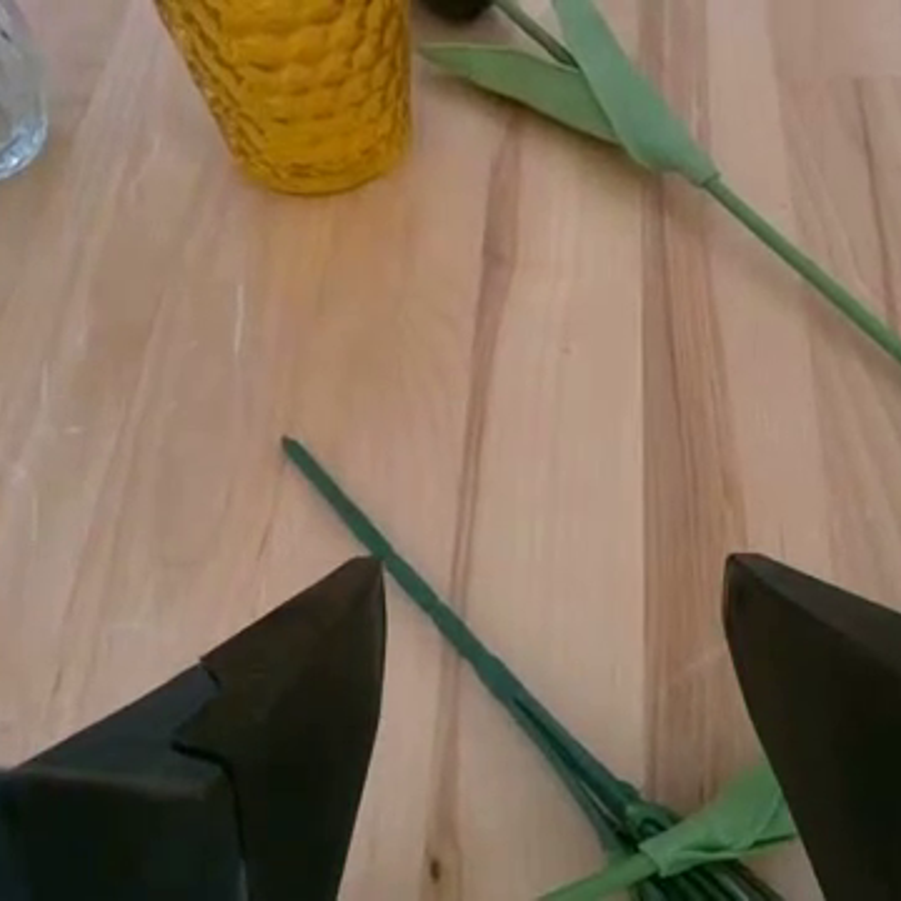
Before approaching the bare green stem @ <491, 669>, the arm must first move 1 centimeter to the left and 5 centimeters down.
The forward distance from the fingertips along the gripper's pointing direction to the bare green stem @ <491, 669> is 6 centimeters.
